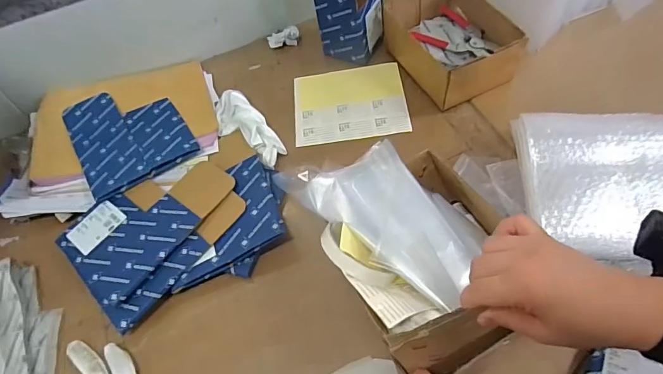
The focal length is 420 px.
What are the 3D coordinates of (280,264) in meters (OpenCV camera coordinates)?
(-0.071, 0.107, 0.588)

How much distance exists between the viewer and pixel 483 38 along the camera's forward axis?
2.377 feet

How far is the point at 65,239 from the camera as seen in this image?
0.62 metres

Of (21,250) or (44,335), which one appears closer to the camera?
(44,335)

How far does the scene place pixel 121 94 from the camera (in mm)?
763

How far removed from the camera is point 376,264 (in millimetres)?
399

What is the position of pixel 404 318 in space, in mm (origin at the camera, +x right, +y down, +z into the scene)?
(63, 113, 364)

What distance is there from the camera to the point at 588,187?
1.757ft

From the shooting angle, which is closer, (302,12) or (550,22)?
(550,22)

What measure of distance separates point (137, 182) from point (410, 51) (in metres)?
0.48

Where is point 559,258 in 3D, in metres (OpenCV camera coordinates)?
(0.156, 0.049, 0.288)

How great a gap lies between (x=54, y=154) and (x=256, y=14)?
445 mm

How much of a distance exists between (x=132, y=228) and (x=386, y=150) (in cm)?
38.5

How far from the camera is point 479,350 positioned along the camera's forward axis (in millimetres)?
365

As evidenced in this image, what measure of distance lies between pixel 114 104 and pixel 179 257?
0.35 m

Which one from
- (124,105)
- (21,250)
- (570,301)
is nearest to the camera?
(570,301)

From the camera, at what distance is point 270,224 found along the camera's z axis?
0.58 meters

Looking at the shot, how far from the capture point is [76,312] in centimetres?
58.7

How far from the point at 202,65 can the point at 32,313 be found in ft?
1.67

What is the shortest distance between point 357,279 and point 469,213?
158mm

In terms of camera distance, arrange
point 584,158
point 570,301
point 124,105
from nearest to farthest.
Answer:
point 570,301, point 584,158, point 124,105

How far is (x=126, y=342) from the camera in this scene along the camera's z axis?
54.4cm

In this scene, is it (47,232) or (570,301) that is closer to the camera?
(570,301)
